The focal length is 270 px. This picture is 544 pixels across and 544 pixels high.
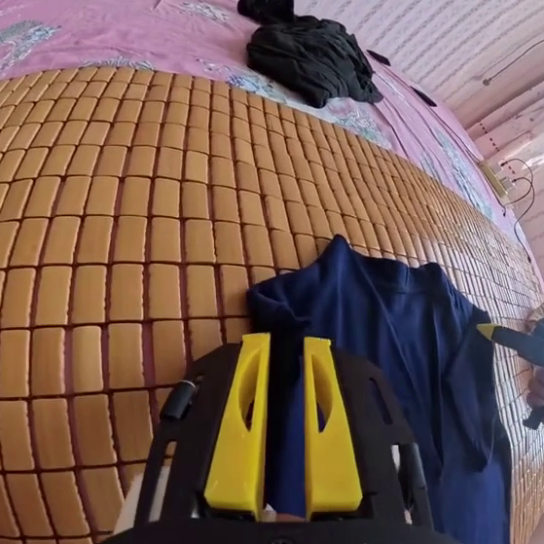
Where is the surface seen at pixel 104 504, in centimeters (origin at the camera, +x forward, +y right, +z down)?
(9.3, -9.2, 11.4)

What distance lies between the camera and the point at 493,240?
1.928 feet

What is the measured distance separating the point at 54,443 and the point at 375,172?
0.448 meters

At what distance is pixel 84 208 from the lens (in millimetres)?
168

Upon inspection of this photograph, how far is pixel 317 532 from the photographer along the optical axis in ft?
0.123

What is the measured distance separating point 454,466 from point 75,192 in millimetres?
425

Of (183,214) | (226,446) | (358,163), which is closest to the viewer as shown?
(226,446)

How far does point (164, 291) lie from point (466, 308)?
1.188ft

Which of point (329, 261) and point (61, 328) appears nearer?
point (61, 328)

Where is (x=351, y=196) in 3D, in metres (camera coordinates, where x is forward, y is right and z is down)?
(0.314, 0.091, -0.091)

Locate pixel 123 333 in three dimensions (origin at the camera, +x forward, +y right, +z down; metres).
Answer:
(0.143, -0.086, 0.031)

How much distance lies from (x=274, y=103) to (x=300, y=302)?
292mm

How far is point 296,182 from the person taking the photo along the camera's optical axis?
10.86 inches

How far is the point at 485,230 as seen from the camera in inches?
22.63

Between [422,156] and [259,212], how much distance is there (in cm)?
51.7

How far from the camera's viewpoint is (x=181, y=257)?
0.596 ft

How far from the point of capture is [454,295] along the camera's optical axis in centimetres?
30.7

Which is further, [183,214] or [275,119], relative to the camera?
[275,119]

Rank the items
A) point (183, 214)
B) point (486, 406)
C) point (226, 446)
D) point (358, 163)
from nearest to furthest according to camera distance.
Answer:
point (226, 446), point (183, 214), point (486, 406), point (358, 163)

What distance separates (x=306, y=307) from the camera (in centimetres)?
19.6

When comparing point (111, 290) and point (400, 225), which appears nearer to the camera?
point (111, 290)

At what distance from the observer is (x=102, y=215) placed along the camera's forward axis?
17.3cm

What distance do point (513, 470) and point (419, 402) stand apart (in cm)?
32.9
